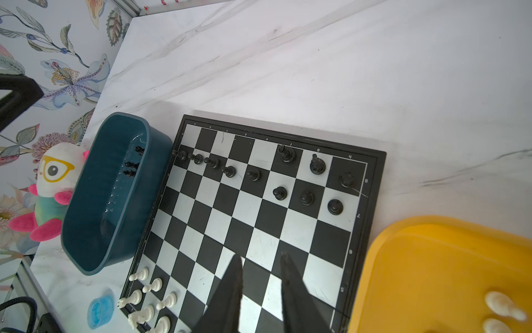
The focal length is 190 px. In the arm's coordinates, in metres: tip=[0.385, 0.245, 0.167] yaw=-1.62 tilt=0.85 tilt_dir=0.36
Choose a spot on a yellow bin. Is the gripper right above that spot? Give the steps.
Yellow bin: at (431, 259)
Spot straight below the gripper: (304, 238)
Offset right in the picture ≈ 0.116 m
Offset up in the picture ≈ -0.015 m
Picture right, in the arm's axes = (cos(yaw), sin(yaw)) = (cos(-1.62), sin(-1.62)) = (-0.049, -0.999)
Picture up, in the arm's axes = (-sin(yaw), cos(yaw)) = (0.999, -0.049)
Move = offset right × picture right + offset up × picture up = 0.116 × (-0.049, -0.999) + (-0.015) × (0.999, -0.049) = (-0.021, -0.115) m
New position = tip + move = (0.385, 0.245) + (-0.021, -0.115) = (0.364, 0.130) m
Distance to move = √((-0.021)² + (-0.115)²) = 0.117 m
Lined up (within 0.02 m)? 0.117 ≥ 0.02, so no
